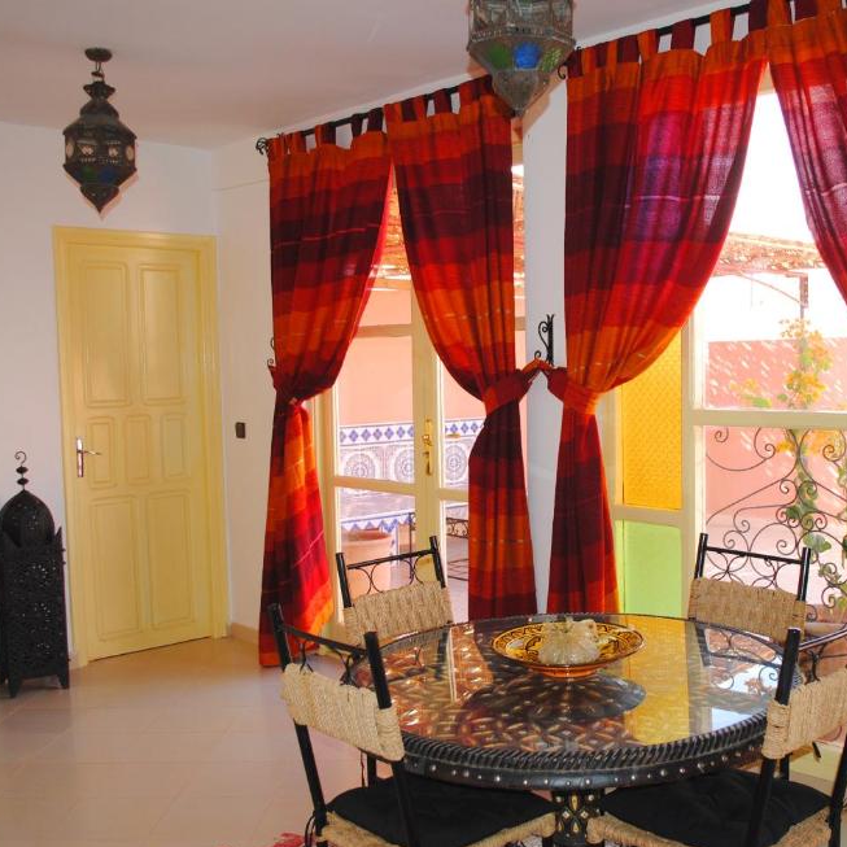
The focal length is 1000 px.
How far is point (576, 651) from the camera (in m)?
2.598
